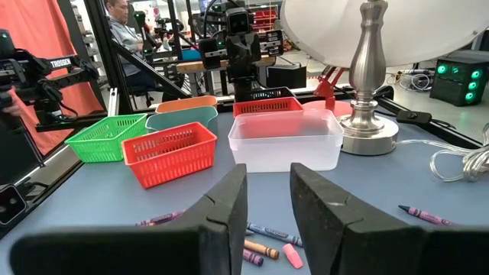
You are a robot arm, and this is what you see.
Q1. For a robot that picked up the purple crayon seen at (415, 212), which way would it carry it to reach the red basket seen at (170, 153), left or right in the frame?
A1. Left

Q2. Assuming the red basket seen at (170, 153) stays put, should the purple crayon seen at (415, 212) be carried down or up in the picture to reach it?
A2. Up

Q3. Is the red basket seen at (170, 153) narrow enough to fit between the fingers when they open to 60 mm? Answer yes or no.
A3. No

